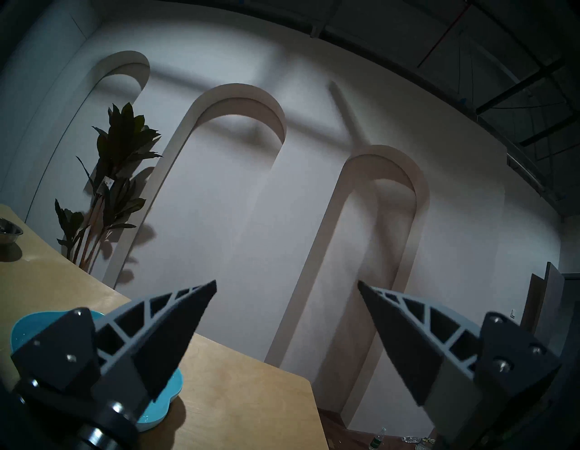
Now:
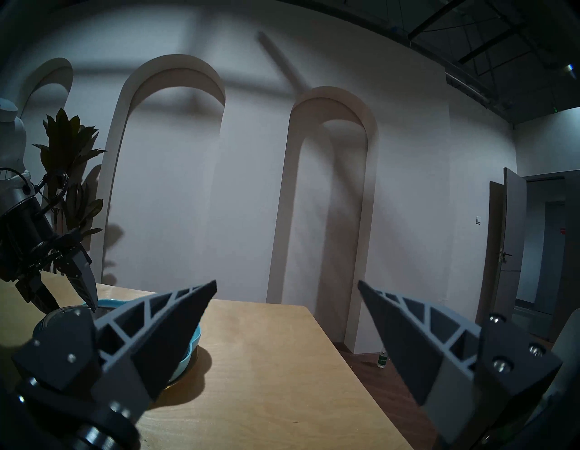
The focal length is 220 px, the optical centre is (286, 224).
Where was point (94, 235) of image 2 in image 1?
[126, 230]
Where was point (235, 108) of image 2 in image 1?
[292, 148]
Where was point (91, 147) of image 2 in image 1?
[149, 148]
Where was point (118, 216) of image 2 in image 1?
[155, 219]
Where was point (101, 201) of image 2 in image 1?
[143, 200]
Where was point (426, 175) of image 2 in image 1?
[471, 256]
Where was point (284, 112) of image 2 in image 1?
[338, 162]
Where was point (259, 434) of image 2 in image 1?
out of view
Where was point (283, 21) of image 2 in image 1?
[356, 75]
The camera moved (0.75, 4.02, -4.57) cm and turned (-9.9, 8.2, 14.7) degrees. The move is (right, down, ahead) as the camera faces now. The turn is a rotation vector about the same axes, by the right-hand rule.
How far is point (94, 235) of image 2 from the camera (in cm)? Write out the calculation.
Match in image 1: (126, 230)
Lens distortion: too large to triangulate
Depth by eye ≈ 138.6 cm
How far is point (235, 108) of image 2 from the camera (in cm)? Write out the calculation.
Match in image 1: (292, 148)
Lens distortion: small
With the camera's turn undone = (292, 148) rotated by (9.9, -8.2, -14.7) degrees = (233, 107)
Disparity in x = 233 - 235 = -2 px, too small to triangulate
Depth by eye ≈ 156.5 cm
